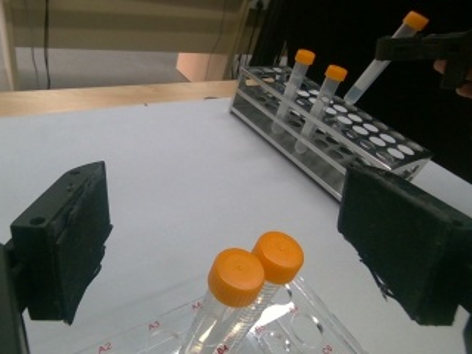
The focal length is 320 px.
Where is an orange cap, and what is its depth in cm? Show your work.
Location: (236, 273)
Edge pixels: (223, 303), (248, 252)
Apparent span = √((248 − 223)² + (303 − 252)²) = 57 px
Actual span ≈ 2.2 cm
Distance = focal length × actual span / apparent span = 320 × 2.2 / 57 = 12.4 cm
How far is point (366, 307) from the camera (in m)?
0.271
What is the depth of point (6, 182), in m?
0.297
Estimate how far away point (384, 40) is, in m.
0.343
